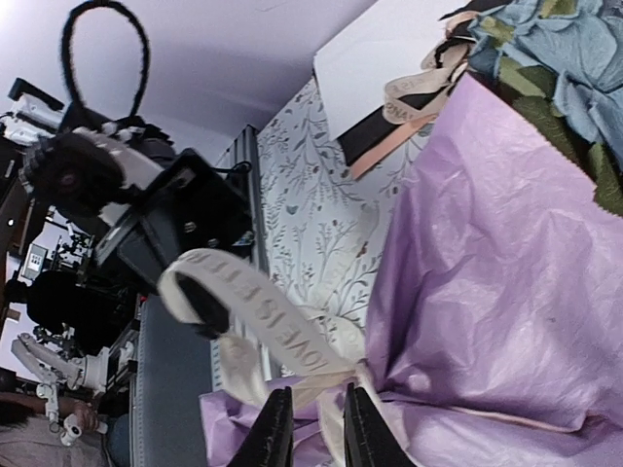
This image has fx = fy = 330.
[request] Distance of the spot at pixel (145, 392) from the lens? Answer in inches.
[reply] 23
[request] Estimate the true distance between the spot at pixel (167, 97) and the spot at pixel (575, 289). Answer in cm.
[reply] 68
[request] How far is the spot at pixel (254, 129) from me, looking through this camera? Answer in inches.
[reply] 26
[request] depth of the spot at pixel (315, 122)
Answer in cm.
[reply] 46
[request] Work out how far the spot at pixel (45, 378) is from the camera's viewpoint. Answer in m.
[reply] 0.69
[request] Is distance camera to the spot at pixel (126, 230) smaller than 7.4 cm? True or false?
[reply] False.
